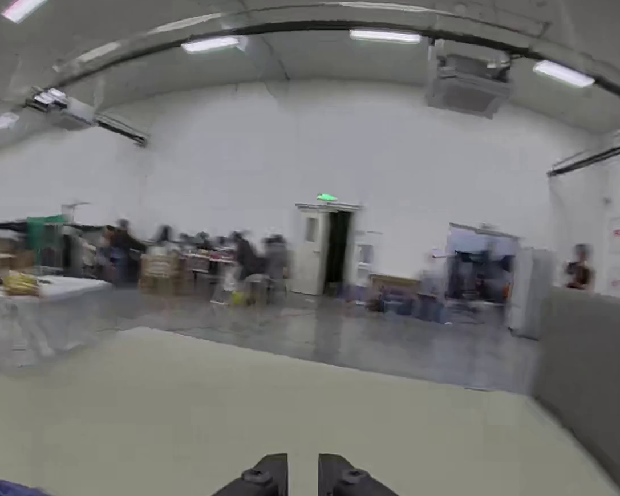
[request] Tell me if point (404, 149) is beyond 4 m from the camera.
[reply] Yes
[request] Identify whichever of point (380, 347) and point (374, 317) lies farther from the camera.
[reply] point (374, 317)
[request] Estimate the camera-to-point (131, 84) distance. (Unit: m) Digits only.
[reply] 7.41
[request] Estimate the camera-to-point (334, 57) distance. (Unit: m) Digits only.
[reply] 6.43
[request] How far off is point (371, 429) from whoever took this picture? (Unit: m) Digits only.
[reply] 0.82
